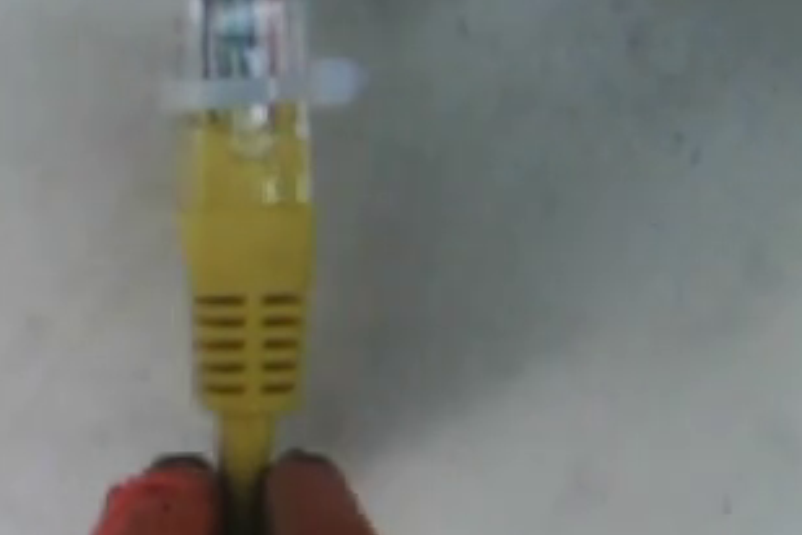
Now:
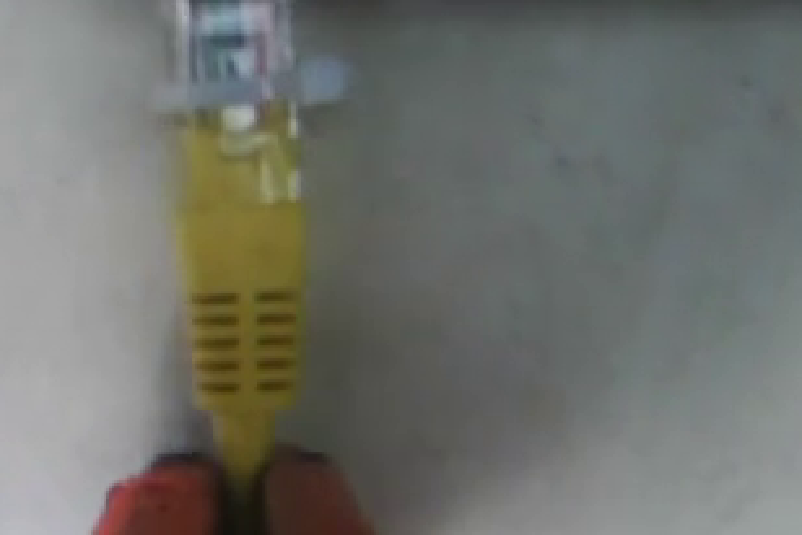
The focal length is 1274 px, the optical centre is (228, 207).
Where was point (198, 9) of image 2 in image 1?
moved
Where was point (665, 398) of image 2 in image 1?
[499, 254]
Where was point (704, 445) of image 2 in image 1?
[518, 302]
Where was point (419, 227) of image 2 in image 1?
[344, 49]
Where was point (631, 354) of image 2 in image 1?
[484, 210]
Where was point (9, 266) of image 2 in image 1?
out of view
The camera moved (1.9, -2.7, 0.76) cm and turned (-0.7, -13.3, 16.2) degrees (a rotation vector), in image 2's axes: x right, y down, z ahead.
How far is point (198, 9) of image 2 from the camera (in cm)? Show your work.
Same point in image 1: it moved, so can't triangulate
Estimated depth ≈ 10.3 cm
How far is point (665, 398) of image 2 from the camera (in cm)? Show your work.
Same point in image 1: (499, 254)
Lens distortion: small
Without the rotation = (499, 254) rotated by (0.7, 13.3, -16.2) degrees = (827, 114)
Shift in y = 114 - 398 = -284 px
Pixels from centre = 114 - 207 = -93 px
Depth = (focal length · move down - pixels from centre · move ahead) / shift = (1274 · (-2.7) - (-93) · 0.76) / (-284) = (-3439.8 - (-70.68)) / (-284) = -3369.12 / (-284) = 11.9 cm
